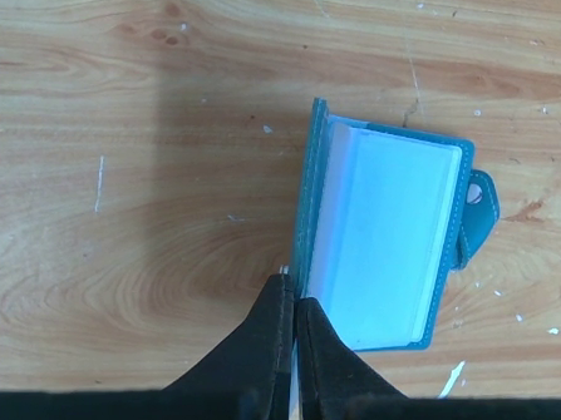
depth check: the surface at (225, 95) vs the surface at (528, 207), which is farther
The surface at (528, 207) is more distant.
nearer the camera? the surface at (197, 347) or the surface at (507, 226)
That would be the surface at (197, 347).
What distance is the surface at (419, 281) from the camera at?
Close to 220 mm.
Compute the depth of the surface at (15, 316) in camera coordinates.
Estimated at 212 mm.
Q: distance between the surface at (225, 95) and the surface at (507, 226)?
roughly 155 mm
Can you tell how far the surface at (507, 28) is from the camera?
Estimated at 257 mm.
